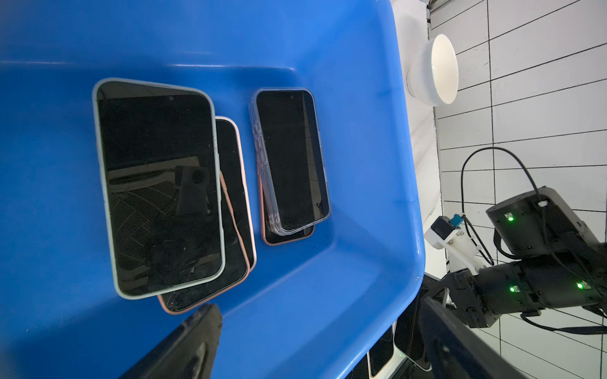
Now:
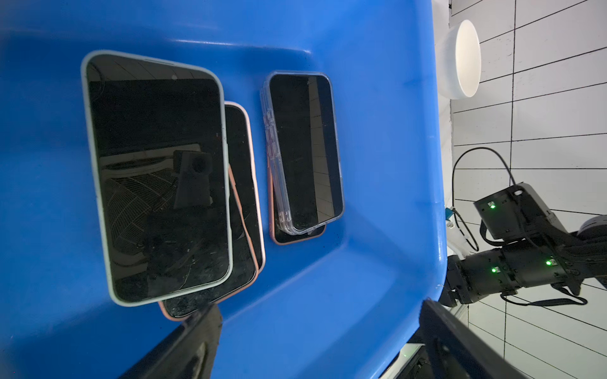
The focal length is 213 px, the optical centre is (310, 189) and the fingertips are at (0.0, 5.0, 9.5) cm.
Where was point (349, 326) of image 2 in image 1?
[336, 317]
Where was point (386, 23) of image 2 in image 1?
[357, 44]
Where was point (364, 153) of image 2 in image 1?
[347, 159]
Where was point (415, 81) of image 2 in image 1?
[385, 92]
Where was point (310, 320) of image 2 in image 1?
[300, 313]
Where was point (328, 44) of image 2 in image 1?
[310, 62]
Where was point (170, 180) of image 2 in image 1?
[172, 193]
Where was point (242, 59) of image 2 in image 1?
[231, 78]
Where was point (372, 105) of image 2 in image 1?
[350, 115]
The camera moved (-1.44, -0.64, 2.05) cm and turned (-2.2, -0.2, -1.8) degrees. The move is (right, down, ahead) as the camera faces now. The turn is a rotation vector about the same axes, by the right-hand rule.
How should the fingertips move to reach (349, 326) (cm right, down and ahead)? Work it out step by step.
Match in image 1: (336, 317)
Lens distortion: small
Corrected for the turn = (336, 317) rotated by (2.2, 0.2, 1.8) degrees = (332, 307)
Shift in y = 307 - 326 = -19 px
Pixels from centre = 307 - 189 = 118 px
Depth = (focal length * move down - pixels from centre * move ahead) / shift = (213 * (-0.64) - 118 * 2.05) / (-19) = (-136.32 - 241.9) / (-19) = -378.22 / (-19) = 19.9 cm
Right of the camera ≈ 3.6 cm
Down from the camera ≈ 12.0 cm
From the fingertips = (right, down, depth) - fingertips = (3.6, 12.0, 19.9) - (0.0, 5.0, 9.5) = (3.6, 7.0, 10.4) cm
Between the fingers? no
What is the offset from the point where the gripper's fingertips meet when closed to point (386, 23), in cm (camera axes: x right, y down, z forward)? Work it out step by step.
Match in image 1: (357, 44)
Lens distortion: small
Corrected for the turn = (357, 44) rotated by (2.2, 0.2, 1.8) degrees = (364, 33)
Shift in x = 364 - 386 = -22 px
Pixels from centre = 364 - 310 = 54 px
Depth = (focal length * move right - pixels from centre * move ahead) / shift = (213 * (-1.44) - 54 * 2.05) / (-22) = (-306.72 - 110.7) / (-22) = -417.42 / (-22) = 19.0 cm
Right of the camera ≈ 6.7 cm
Down from the camera ≈ -13.9 cm
From the fingertips = (right, down, depth) - fingertips = (6.7, -13.9, 19.0) - (0.0, 5.0, 9.5) = (6.7, -18.9, 9.5) cm
Between the fingers? no
